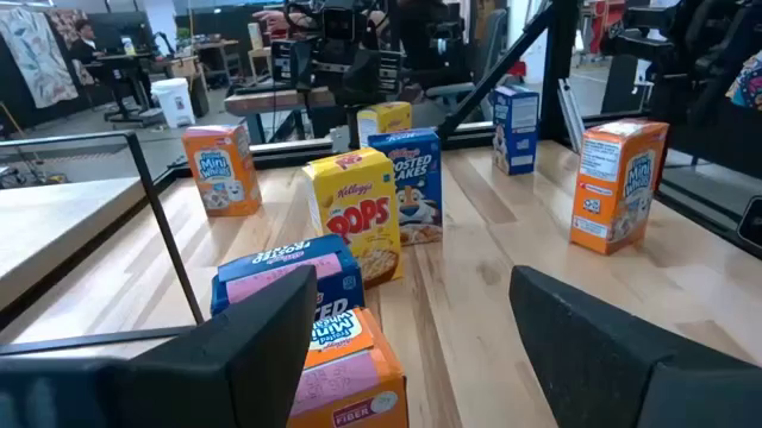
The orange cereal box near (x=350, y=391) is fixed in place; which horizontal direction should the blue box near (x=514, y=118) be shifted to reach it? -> left
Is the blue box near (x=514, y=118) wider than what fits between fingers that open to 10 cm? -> No
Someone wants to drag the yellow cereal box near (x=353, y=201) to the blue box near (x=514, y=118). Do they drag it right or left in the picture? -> right
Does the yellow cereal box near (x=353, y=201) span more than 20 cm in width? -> No
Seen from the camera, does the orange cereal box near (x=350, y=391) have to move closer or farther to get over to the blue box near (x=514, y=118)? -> farther
